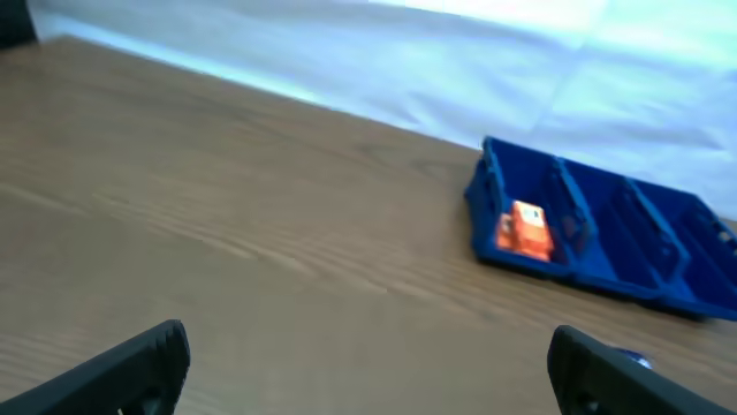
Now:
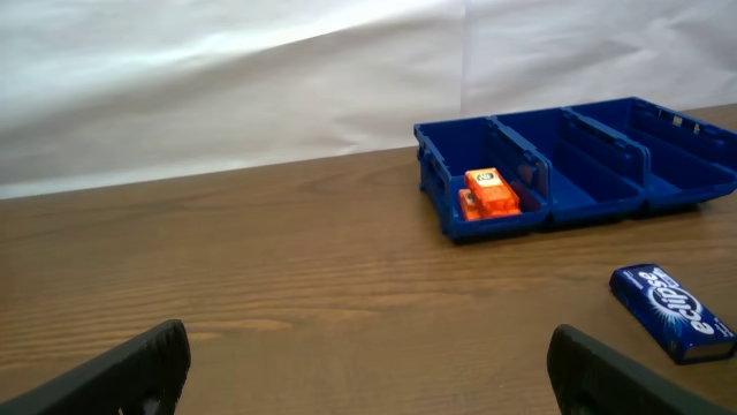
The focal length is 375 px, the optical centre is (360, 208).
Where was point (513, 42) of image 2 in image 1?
[610, 93]
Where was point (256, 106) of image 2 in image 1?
[345, 51]
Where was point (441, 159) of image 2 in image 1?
[502, 184]
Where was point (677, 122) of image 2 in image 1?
[724, 238]
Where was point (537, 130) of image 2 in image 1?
[593, 189]
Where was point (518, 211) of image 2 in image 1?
[547, 258]
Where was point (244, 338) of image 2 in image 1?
[275, 269]
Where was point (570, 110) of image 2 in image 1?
[632, 183]
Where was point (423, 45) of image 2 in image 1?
[526, 61]
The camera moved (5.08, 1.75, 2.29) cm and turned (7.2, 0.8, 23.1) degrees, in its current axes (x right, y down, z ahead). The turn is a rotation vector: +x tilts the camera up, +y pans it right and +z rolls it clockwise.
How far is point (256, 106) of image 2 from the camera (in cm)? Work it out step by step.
In image 1: (345, 51)
Lens distortion: small
Without the rotation = (345, 51) rotated by (-7.2, -0.8, -23.1) degrees = (292, 121)
Shift in x = 292 - 256 = 36 px
Pixels from centre = 292 - 360 = -68 px
Depth = (focal length * move right - pixels from centre * move ahead) / shift = (375 * 5.08 - (-68) * 2.29) / 36 = (1905 - (-155.72)) / 36 = 2060.72 / 36 = 57.2 cm
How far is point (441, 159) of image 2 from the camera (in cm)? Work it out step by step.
In image 1: (502, 184)
Lens distortion: small
Without the rotation = (502, 184) rotated by (-7.2, -0.8, -23.1) degrees = (484, 178)
Shift in x = 484 - 441 = 43 px
Pixels from centre = 484 - 360 = 124 px
Depth = (focal length * move right - pixels from centre * move ahead) / shift = (375 * 5.08 - 124 * 2.29) / 43 = (1905 - 283.96) / 43 = 1621.04 / 43 = 37.7 cm
